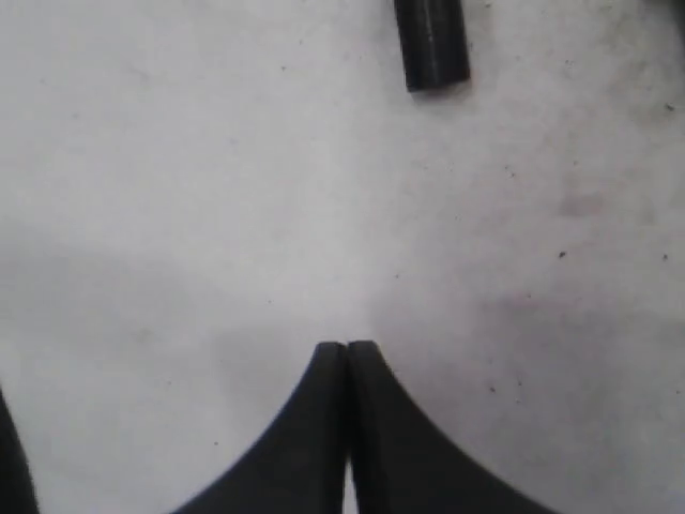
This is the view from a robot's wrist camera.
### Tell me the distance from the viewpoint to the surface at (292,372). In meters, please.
Around 0.185 m

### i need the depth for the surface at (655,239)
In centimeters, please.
Around 15.3 cm

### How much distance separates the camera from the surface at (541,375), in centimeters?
Around 17.0 cm

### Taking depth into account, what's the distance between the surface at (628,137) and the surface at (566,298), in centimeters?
Around 5.0 cm

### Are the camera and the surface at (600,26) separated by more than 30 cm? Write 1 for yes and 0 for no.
0

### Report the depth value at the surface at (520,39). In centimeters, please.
Around 14.6 cm

